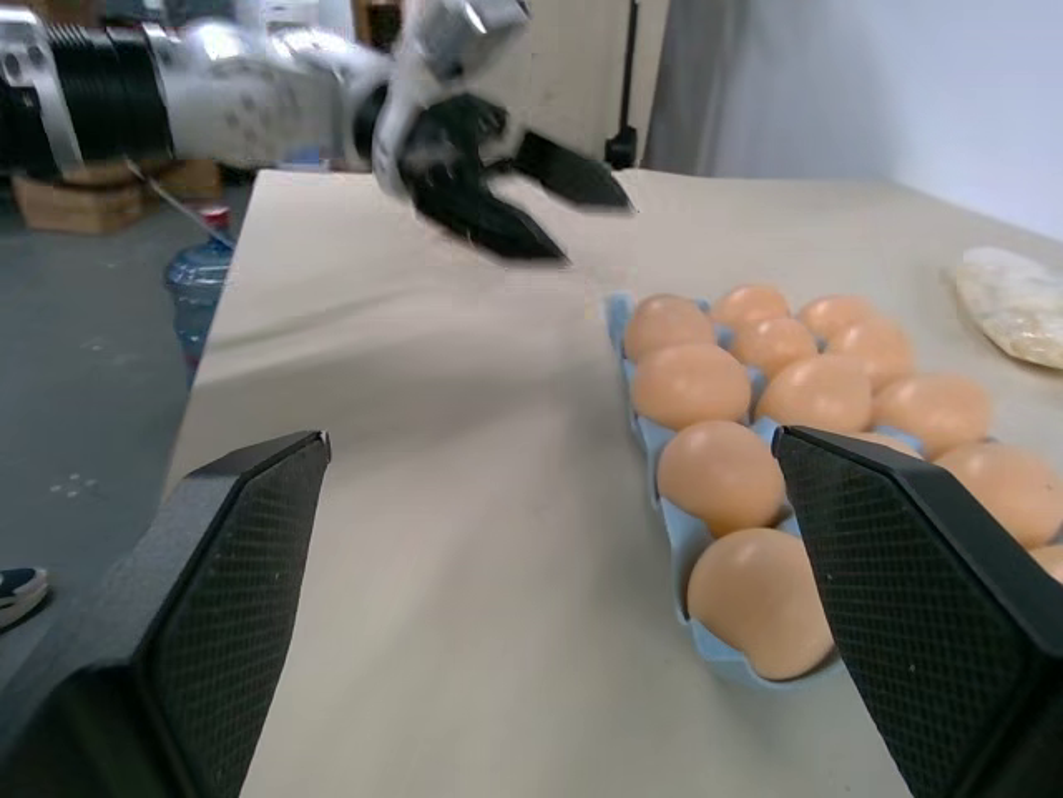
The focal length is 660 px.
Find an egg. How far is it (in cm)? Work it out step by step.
Pixel: (751, 589)
Opposite edges: (734, 534), (777, 681)
Size in the image = √((777 - 734)² + (681 - 534)²) = 153 px
Physical size ≈ 4.2 cm
Distance from the camera = focal length · physical size / size in the image = 660 · 4.2 / 153 = 18.1 cm
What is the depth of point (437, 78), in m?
0.295
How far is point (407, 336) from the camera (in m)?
0.389
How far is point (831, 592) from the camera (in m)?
0.087
